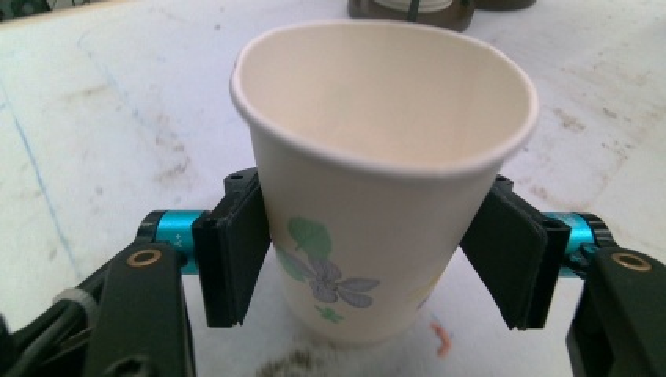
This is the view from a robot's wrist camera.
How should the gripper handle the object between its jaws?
It should apply only gentle, even pressure from both sides so that the thin wall is not crushed.
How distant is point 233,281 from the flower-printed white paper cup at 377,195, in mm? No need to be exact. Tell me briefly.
Estimated: 37 millimetres.
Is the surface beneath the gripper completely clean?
No, the surface bears several visible stains and marks.
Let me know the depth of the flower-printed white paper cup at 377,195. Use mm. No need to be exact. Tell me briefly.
Close to 58 millimetres.
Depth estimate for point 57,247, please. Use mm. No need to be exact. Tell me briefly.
134 millimetres from the camera.
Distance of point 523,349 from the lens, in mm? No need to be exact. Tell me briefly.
Roughly 113 millimetres from the viewpoint.
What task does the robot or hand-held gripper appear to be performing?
It appears to be grasping or releasing a paper cup on a flat surface.
